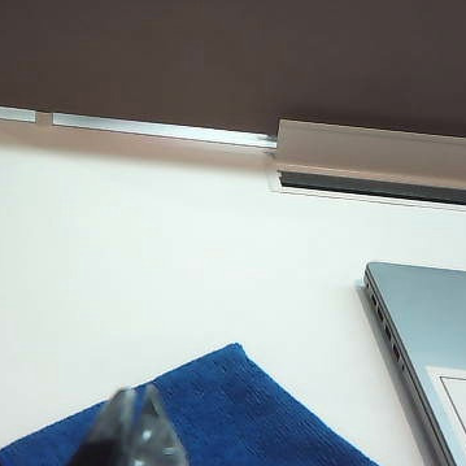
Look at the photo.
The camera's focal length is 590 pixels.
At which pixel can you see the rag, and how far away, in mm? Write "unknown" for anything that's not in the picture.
(x=209, y=429), 316 millimetres
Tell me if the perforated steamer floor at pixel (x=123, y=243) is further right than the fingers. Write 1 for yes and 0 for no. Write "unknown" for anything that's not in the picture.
unknown
